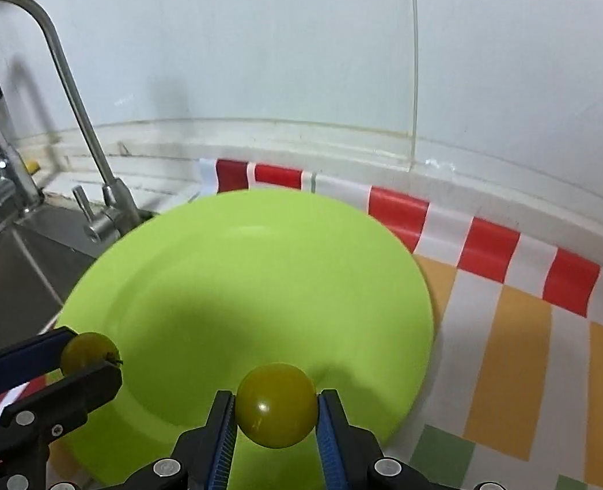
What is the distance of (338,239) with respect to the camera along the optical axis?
0.737 feet

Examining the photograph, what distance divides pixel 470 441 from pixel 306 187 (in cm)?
20.5

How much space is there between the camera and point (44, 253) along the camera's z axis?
322 mm

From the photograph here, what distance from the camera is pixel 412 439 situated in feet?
0.45

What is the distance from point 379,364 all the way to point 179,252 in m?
0.16

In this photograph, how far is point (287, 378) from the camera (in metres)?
0.11

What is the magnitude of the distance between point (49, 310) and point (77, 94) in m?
0.19

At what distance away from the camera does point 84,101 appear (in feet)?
1.18

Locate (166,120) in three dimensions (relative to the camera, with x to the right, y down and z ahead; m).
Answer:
(-0.132, -0.131, 0.325)

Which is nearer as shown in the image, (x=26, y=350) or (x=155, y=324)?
(x=26, y=350)

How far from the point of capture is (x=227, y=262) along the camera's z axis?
229mm

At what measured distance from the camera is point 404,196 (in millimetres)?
239

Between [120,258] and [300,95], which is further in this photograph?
[300,95]

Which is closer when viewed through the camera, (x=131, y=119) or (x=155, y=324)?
(x=155, y=324)

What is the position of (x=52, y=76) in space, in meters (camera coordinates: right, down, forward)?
(-0.323, -0.247, 0.354)

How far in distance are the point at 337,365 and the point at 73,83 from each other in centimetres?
26.4

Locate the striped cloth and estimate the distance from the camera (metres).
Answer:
[512,346], 0.168 metres

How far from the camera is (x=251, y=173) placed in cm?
28.8
